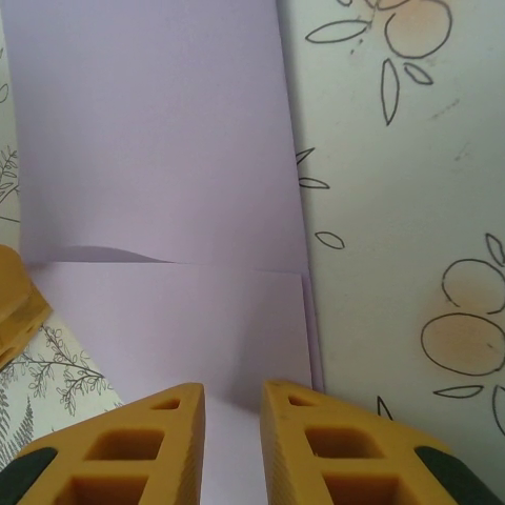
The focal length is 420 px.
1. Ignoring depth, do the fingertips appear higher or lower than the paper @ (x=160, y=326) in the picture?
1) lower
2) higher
1) lower
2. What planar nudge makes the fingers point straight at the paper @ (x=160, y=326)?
20 mm left, then 6 mm up
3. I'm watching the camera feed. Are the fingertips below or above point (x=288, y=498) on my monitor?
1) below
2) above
2) above
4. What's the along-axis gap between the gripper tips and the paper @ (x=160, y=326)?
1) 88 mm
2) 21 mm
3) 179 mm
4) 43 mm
2) 21 mm
